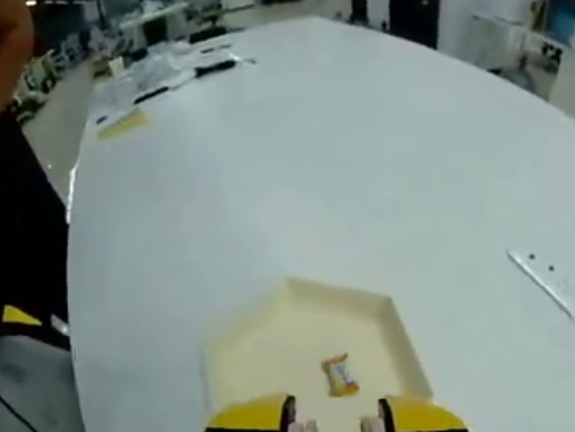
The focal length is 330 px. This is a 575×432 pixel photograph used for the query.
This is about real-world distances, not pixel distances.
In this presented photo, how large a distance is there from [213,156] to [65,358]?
428 mm

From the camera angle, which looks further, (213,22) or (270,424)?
(213,22)

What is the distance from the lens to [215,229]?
0.47 meters

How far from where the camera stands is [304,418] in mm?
265

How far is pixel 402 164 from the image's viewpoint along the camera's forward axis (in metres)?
0.52

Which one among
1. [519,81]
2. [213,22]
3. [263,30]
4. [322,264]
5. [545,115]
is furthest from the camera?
[213,22]

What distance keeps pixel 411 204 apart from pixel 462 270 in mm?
129

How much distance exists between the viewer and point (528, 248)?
14.40 inches

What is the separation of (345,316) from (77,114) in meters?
4.77

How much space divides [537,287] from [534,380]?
5.02 inches

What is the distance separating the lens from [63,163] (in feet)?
9.00

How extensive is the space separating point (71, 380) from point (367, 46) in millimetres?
1226

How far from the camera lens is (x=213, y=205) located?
51.0cm

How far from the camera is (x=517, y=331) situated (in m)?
0.29

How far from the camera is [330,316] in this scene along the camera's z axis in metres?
0.34

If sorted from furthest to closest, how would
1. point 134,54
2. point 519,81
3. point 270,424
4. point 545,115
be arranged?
point 134,54, point 519,81, point 545,115, point 270,424

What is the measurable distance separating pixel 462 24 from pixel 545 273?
257.7cm

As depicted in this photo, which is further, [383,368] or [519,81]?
[519,81]

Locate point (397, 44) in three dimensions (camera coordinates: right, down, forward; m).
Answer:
(0.376, -0.638, 1.062)

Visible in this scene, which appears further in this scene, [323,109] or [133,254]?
[323,109]

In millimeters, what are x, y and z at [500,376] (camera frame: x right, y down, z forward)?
(213, 160, 259)

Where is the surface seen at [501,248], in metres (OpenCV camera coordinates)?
(0.280, 0.037, 0.373)

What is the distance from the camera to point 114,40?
4.86 meters
